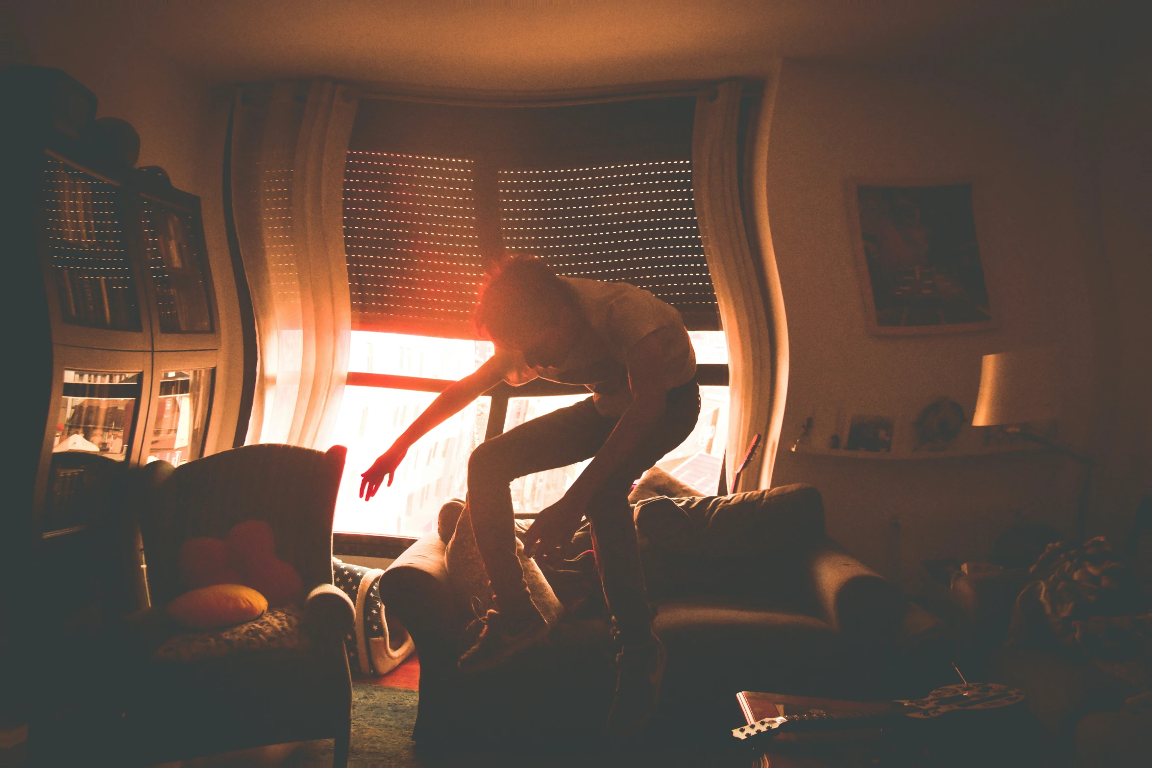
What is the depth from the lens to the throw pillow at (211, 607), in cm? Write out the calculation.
Opposite edges: (170, 616), (264, 597)
True size across the line of sight ≈ 29.0 cm
Size in pixels = √((264 − 170)² + (616 − 597)²) = 96 px
Focal length ≈ 590 px
Distance = focal length × true size / size in pixels = 590 × 29.0 / 96 = 178.2 cm
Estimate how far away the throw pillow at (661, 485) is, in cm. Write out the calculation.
Opposite edges: (628, 500), (701, 492)
True size across the line of sight ≈ 34.8 cm
Size in pixels = √((701 − 628)² + (500 − 492)²) = 73 px
Distance = focal length × true size / size in pixels = 590 × 34.8 / 73 = 281.3 cm
